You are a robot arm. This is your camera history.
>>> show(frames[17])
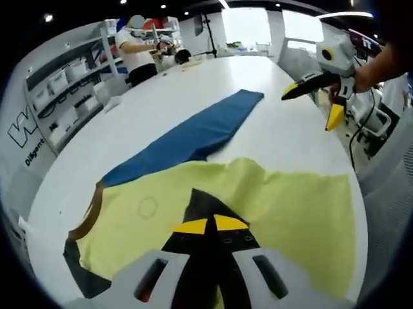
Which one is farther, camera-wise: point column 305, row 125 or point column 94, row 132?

Point column 94, row 132

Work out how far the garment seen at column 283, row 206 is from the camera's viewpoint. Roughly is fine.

Approximately 13 cm

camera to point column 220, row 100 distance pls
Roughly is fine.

Approximately 36 cm

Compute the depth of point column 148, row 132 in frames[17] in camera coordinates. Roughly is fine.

Approximately 31 cm

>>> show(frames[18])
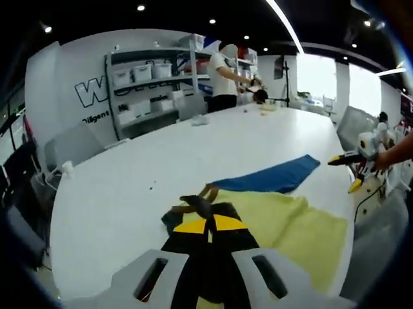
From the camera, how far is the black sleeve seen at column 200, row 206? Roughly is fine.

Approximately 13 cm

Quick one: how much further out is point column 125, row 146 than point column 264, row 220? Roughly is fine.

Approximately 48 cm

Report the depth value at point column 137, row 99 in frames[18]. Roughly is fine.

Approximately 218 cm

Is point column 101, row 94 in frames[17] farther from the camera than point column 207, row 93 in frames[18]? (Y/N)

N

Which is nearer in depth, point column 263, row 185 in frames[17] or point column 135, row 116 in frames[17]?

Point column 263, row 185 in frames[17]

